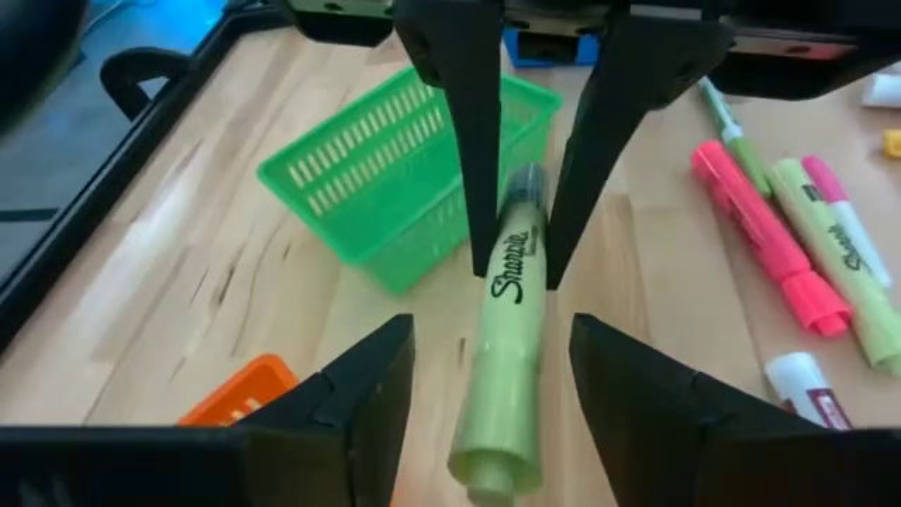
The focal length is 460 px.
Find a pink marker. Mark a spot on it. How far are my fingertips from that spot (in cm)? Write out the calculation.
Where the fingertips would meet: pixel (495, 337), depth ≈ 11.0 cm
Pink marker: pixel (821, 310), depth ≈ 19.8 cm
Ahead = object depth - fingertip depth = 19.8 - 11.0 = 8.8 cm
Right of the fingertips ≈ 15.1 cm
Down from the fingertips ≈ 0.4 cm
Distance = sqrt(ahead^2 + right^2 + down^2) = sqrt(8.8^2 + 15.1^2 + 0.4^2) = 17.5 cm
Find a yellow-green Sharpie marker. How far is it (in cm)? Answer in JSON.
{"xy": [824, 237], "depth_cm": 21.7}
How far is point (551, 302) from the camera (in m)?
0.244
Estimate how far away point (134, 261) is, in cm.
32.9
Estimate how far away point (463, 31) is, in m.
0.116
